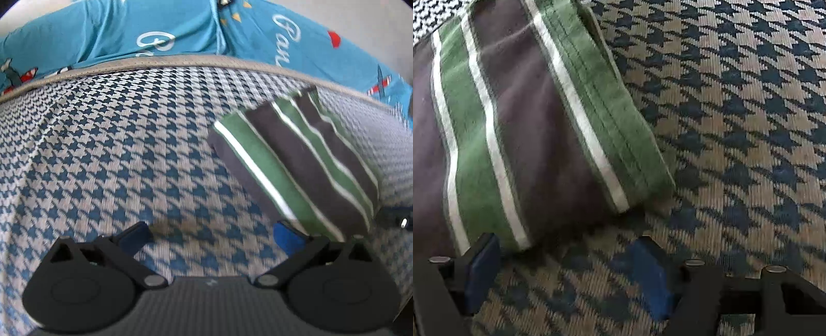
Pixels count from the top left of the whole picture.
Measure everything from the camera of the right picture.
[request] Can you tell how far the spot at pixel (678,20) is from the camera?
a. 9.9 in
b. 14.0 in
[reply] a
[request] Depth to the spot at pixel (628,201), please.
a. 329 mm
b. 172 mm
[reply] b
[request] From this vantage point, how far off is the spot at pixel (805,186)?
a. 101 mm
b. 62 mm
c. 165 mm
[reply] c
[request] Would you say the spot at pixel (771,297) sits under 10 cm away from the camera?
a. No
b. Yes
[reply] b
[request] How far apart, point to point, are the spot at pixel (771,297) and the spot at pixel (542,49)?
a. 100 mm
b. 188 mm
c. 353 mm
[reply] b
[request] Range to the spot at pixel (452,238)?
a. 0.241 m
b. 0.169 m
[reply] b
